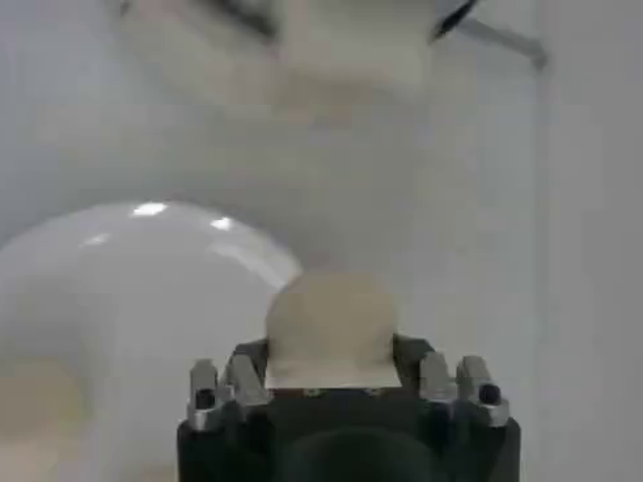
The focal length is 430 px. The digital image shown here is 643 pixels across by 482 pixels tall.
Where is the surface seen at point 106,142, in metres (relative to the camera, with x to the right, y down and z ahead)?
(-0.173, -0.079, 0.339)

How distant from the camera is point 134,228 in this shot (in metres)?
0.320

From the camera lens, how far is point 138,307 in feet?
1.078

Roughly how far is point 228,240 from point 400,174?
19.1 centimetres

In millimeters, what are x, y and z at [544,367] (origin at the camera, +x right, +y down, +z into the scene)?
(247, 140, 474)

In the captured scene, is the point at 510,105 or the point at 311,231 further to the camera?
the point at 510,105

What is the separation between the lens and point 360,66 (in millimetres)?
205

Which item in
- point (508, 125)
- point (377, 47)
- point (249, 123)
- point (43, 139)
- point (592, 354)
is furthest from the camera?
point (508, 125)

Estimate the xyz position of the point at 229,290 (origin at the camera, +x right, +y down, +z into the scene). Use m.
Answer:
(-0.076, 0.041, 0.351)

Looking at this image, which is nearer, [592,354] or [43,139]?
[43,139]

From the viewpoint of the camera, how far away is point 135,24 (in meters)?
0.333

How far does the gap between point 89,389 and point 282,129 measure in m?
0.268

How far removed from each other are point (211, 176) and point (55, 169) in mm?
119

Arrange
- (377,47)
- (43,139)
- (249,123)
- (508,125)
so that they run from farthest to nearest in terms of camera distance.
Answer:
1. (508,125)
2. (249,123)
3. (43,139)
4. (377,47)

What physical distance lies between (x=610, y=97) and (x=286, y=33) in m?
0.405

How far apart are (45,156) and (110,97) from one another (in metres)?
0.069

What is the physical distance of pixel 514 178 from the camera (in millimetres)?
489

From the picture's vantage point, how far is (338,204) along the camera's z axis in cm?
40.7

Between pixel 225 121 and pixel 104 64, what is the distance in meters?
0.106

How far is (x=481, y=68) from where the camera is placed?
49.1cm

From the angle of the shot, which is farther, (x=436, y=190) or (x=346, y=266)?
(x=436, y=190)

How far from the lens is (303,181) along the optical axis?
39.7 cm

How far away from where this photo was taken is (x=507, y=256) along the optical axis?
473 mm
